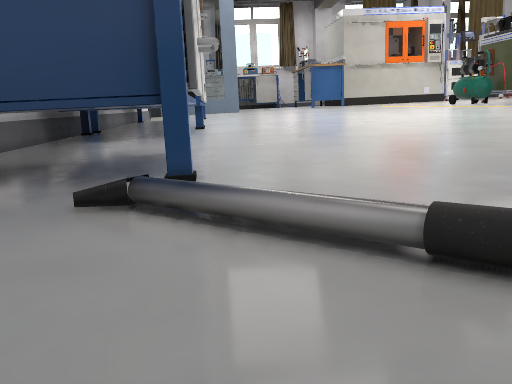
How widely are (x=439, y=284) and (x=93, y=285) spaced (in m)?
0.231

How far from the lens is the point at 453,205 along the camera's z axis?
12.72 inches

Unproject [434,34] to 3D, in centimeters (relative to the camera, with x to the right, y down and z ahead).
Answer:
(344.3, -303.8, 870.9)

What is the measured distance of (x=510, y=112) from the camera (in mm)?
2641

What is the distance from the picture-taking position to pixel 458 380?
0.190m

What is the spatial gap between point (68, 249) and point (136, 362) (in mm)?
215

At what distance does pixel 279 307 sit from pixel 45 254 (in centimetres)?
23.0

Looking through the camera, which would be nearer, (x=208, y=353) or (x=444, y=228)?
(x=208, y=353)

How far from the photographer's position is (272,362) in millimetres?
210

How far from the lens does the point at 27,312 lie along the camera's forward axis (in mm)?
275

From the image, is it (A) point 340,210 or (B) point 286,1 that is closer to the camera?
(A) point 340,210

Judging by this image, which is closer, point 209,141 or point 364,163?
point 364,163

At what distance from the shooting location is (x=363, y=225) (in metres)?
0.357

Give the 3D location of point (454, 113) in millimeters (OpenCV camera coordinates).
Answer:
(1265, -500, 2878)

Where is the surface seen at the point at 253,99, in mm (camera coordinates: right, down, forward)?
(-63, -2314, 11298)

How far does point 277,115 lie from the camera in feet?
14.416

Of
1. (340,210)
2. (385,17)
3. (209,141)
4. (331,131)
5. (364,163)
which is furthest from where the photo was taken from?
(385,17)

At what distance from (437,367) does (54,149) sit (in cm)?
154.3

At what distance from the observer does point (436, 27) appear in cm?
868.8

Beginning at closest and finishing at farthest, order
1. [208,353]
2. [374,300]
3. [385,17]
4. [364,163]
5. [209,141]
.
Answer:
1. [208,353]
2. [374,300]
3. [364,163]
4. [209,141]
5. [385,17]

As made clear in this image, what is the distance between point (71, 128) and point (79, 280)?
213.6 cm

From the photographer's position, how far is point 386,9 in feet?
28.284

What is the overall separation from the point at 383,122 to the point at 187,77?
1641 millimetres
